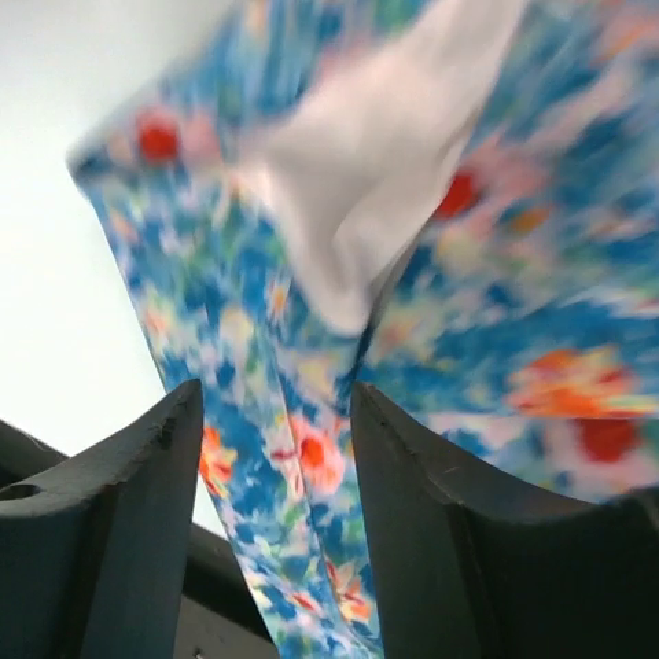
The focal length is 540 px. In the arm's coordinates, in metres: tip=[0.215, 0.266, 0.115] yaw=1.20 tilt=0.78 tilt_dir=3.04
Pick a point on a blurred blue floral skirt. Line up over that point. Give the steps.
Blurred blue floral skirt: pixel (549, 316)
Going straight down, the gripper lands at: (326, 347)
Offset right in the image ~ 0.080 m
Offset up in the image ~ 0.017 m
Image right, in the arm's axes = (cos(yaw), sin(yaw)) = (cos(1.20), sin(1.20)) = (0.362, 0.932)
Image up, in the arm's axes = (-sin(yaw), cos(yaw)) = (-0.932, 0.362)
Move = offset right * image right + offset up * image up = 0.080 * (0.362, 0.932) + 0.017 * (-0.932, 0.362) = (0.013, 0.081) m
New position = tip + move = (0.215, 0.266) + (0.013, 0.081) = (0.228, 0.347) m
Length of the move = sqrt(0.013**2 + 0.081**2) = 0.082 m
Already lined up (within 0.02 m)? 0.082 >= 0.02, so no
